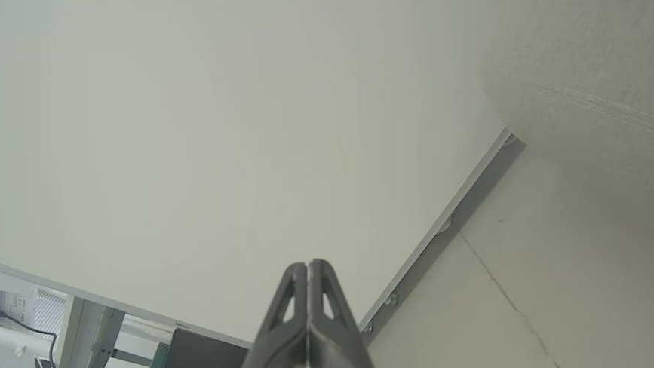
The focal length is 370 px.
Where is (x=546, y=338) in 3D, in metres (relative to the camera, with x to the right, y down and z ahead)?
(0.326, 0.230, 0.552)

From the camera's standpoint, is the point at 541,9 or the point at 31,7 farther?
the point at 31,7

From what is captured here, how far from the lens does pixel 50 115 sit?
615 millimetres

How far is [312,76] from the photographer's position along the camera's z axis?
661 mm

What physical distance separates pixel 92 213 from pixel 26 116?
205mm

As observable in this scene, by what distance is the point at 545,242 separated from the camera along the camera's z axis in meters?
0.629

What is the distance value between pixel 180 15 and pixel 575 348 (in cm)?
76.3

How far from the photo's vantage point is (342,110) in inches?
27.26

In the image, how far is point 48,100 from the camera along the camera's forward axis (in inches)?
23.82

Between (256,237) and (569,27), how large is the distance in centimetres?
62.8

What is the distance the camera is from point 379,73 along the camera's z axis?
67.5cm

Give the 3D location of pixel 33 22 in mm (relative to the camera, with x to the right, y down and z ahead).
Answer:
(-459, -254, 557)

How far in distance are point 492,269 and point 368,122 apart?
14.23 inches

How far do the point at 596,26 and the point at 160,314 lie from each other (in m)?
0.887

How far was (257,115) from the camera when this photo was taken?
0.674m

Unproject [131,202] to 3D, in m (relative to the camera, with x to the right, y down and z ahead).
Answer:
(-0.382, 0.036, 0.701)

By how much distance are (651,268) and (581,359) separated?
5.73 inches

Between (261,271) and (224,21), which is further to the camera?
(261,271)

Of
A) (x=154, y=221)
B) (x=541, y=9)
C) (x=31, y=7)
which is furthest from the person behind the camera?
(x=154, y=221)

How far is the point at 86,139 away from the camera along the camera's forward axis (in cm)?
64.1

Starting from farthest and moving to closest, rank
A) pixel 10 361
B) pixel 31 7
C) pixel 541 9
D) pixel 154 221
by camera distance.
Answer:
pixel 10 361 → pixel 154 221 → pixel 31 7 → pixel 541 9

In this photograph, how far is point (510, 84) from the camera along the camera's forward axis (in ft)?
1.205

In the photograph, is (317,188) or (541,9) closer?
(541,9)
